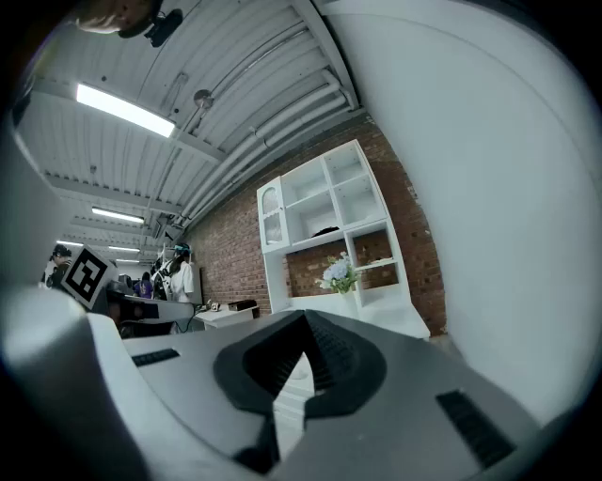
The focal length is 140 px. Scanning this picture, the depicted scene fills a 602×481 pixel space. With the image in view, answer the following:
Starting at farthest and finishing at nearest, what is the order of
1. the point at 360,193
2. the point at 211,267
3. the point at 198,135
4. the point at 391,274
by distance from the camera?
the point at 211,267 > the point at 198,135 > the point at 360,193 > the point at 391,274

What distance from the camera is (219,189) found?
6.383ft

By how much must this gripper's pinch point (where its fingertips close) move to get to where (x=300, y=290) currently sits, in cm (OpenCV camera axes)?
(-3.5, 40.8, 117.2)

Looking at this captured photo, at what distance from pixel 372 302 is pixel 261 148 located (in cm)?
179.8

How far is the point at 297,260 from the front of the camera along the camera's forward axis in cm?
133.1

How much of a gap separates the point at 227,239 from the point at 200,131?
4.978 ft

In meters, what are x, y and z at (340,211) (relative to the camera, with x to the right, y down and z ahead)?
(0.238, -0.196, 0.913)

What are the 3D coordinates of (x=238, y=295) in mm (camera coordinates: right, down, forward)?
(-889, 724, 1726)

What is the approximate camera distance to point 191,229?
2917 mm

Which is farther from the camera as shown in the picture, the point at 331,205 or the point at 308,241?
the point at 331,205

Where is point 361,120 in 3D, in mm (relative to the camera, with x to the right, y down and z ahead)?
(580, -1240, 1134)

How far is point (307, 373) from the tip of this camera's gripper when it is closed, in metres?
0.575

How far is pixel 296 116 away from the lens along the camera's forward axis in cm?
122.1

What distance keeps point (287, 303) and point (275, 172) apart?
1491mm

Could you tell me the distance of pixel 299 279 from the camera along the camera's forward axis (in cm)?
129.8

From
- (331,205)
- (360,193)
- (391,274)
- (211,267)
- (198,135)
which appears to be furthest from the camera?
(211,267)

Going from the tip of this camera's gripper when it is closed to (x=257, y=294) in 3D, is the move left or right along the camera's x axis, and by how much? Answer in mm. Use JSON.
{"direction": "left", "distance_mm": 549}

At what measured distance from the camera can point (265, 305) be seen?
1.468 m

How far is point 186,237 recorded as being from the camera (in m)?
3.085

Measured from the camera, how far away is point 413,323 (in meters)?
0.417

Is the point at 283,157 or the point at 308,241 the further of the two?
the point at 283,157

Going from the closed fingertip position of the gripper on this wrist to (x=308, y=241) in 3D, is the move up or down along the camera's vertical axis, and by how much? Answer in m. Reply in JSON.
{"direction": "up", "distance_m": 0.049}

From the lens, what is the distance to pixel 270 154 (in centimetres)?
150.9

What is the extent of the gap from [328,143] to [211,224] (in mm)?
2332

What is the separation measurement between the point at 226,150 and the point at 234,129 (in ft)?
1.228

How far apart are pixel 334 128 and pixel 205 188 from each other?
6.316 ft

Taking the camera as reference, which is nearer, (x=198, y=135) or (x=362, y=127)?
(x=362, y=127)
